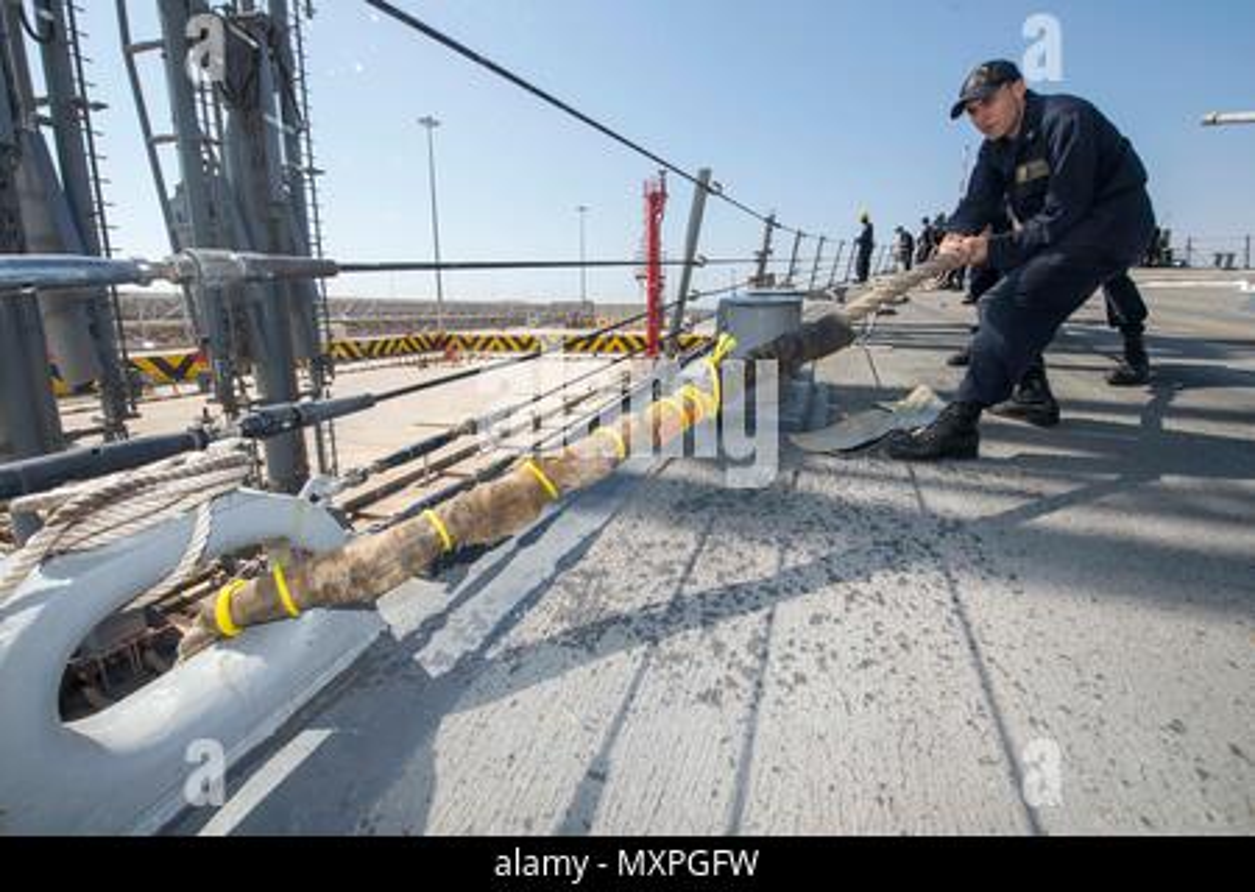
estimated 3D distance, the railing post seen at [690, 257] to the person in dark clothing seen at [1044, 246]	204 cm
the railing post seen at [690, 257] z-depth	429 cm
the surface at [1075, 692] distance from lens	154 cm
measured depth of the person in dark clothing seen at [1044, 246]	256 cm
